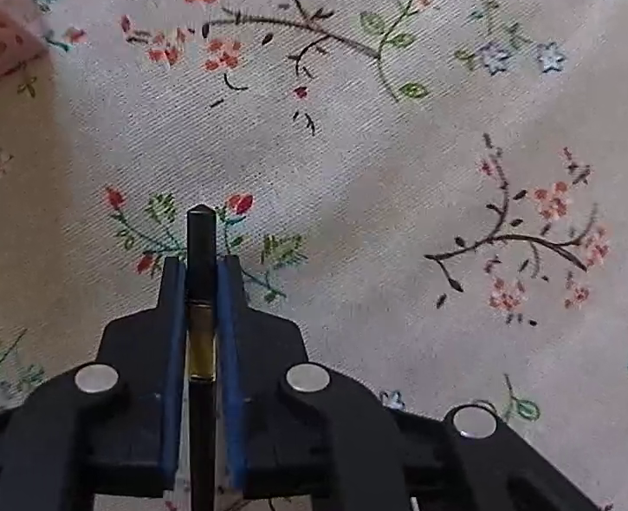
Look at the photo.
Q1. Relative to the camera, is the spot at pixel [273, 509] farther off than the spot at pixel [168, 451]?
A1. Yes.

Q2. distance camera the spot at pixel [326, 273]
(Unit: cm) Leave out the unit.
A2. 13.6

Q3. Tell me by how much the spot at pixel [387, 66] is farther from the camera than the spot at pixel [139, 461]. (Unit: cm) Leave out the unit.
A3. 6.5

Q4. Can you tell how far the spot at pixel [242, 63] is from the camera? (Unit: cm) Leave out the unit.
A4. 13.2

